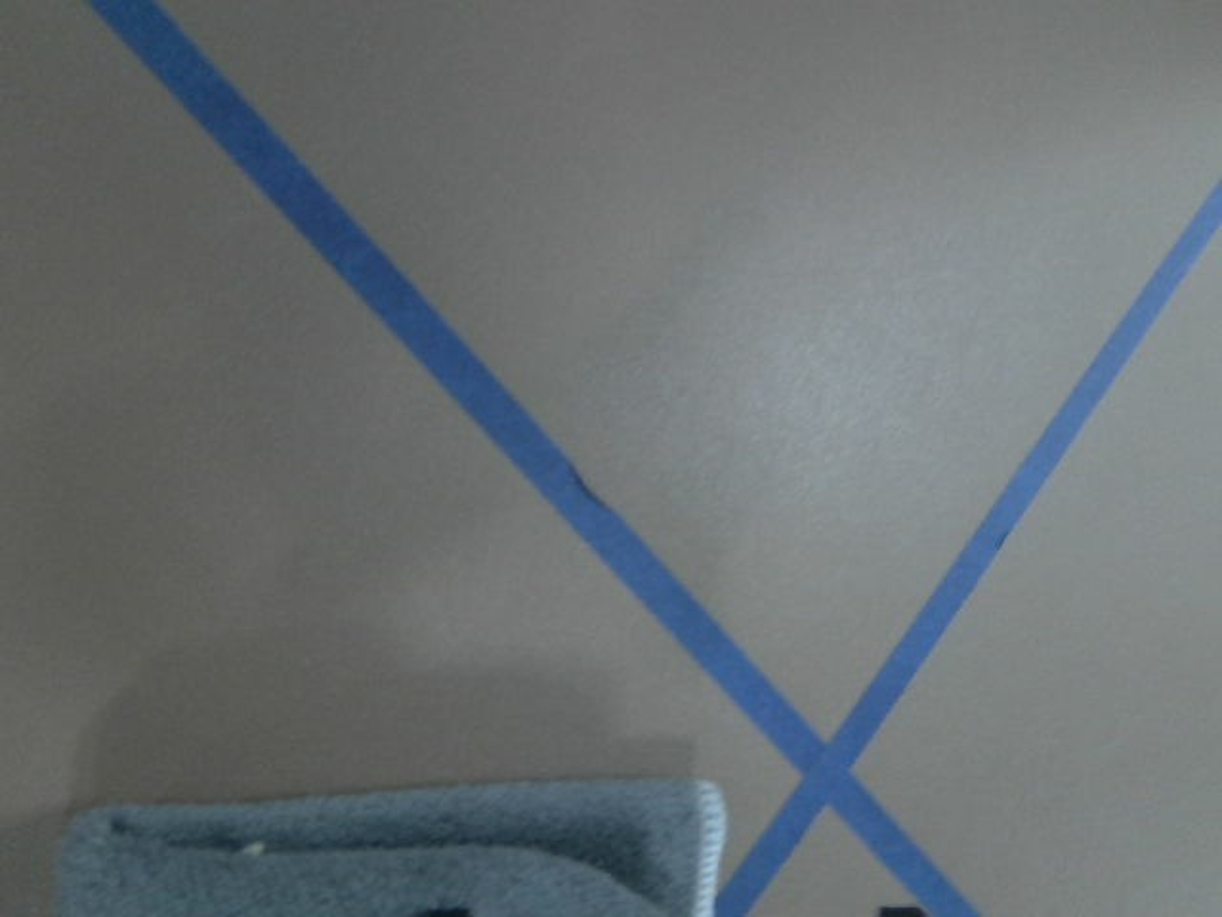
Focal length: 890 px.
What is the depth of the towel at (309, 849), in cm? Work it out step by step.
Real size ≈ 14.0 cm
Endpoints: (62, 849), (720, 849)
Apparent size = 720 - 62 = 658 px
Distance from the camera = focal length × real size / apparent size = 890 × 14.0 / 658 = 18.9 cm
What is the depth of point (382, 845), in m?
0.185
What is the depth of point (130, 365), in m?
0.170
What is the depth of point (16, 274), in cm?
16.3
